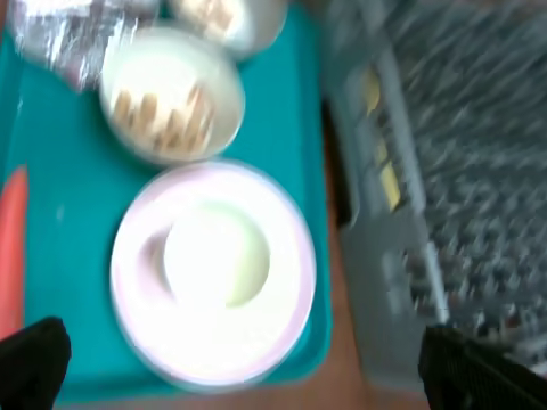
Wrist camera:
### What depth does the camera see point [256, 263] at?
257 millimetres.

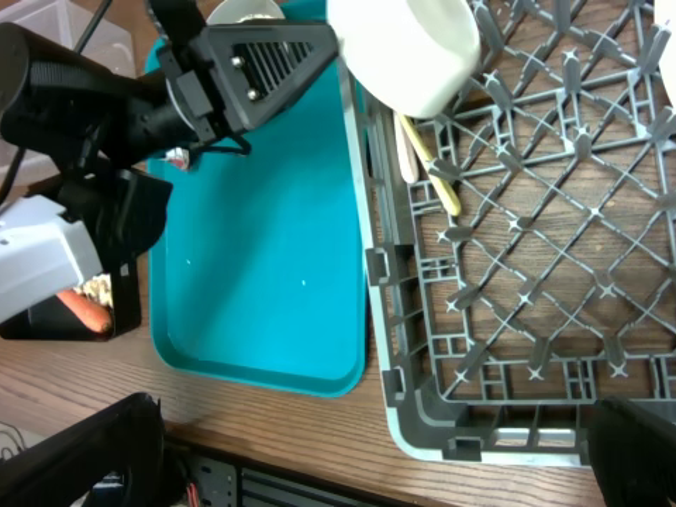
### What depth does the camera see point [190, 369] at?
575 millimetres.

